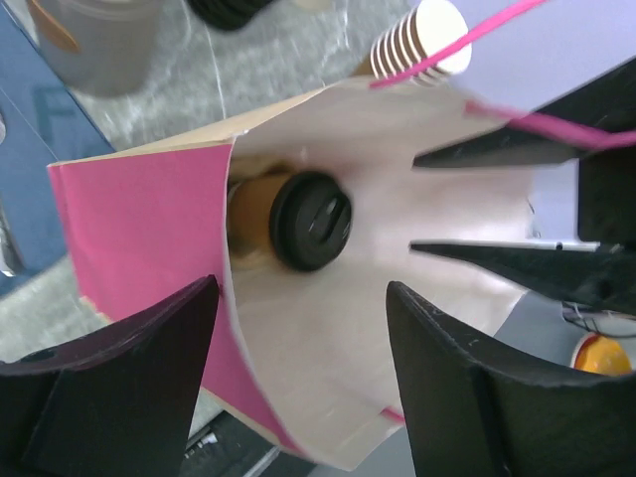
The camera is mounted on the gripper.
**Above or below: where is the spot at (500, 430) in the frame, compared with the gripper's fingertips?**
below

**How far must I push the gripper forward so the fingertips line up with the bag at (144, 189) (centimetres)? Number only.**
4.3

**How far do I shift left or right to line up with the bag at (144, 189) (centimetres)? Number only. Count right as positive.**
-7.0

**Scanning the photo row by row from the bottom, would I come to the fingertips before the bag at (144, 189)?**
yes

